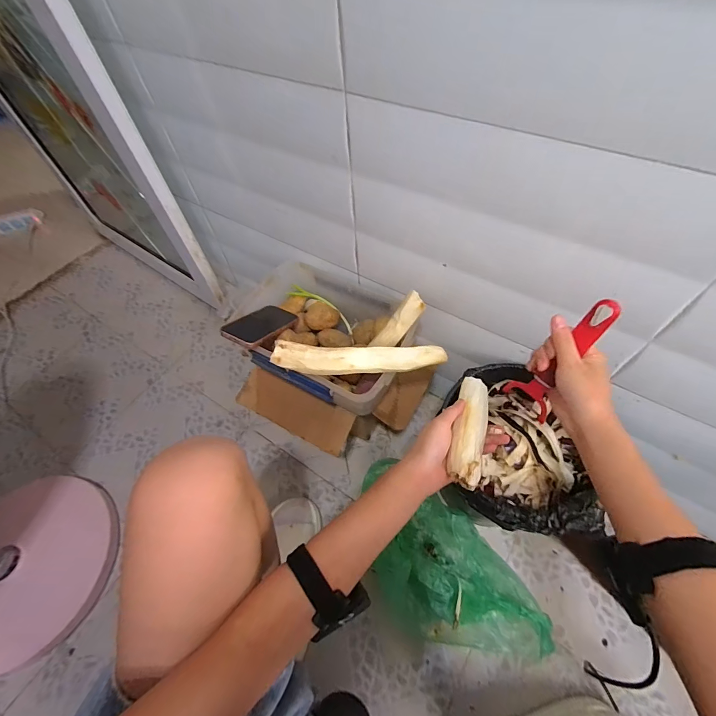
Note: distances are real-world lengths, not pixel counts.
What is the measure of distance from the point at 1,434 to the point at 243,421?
62.8cm

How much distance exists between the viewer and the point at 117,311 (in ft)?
3.675

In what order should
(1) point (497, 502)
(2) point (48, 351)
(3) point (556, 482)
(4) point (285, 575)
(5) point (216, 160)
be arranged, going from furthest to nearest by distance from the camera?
(2) point (48, 351) → (5) point (216, 160) → (3) point (556, 482) → (1) point (497, 502) → (4) point (285, 575)

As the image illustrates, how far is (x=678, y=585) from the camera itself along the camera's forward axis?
0.850ft

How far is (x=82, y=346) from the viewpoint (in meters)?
1.057

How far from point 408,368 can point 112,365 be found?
0.902m

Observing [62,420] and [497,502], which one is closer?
[497,502]

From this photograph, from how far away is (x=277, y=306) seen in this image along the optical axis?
749 millimetres

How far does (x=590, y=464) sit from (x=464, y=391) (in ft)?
0.572

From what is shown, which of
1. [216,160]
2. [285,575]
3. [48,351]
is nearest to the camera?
[285,575]

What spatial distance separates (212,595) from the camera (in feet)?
1.043

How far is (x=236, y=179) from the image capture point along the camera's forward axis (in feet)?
2.689

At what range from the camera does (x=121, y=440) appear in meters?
0.887

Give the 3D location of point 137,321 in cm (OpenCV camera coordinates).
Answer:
(-67.7, -11.2, 109.6)

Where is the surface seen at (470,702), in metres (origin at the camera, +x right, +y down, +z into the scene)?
(0.183, 0.560, 0.581)

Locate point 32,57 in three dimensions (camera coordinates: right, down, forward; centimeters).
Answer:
(-61.4, -56.7, 67.3)

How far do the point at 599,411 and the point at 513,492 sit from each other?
0.256 m

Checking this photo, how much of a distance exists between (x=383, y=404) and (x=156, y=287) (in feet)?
3.141

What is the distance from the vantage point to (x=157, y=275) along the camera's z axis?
125.9cm

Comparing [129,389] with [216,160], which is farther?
[129,389]

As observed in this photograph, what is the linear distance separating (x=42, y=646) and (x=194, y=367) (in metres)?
0.618

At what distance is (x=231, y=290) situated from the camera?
1024mm

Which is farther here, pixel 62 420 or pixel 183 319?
pixel 183 319
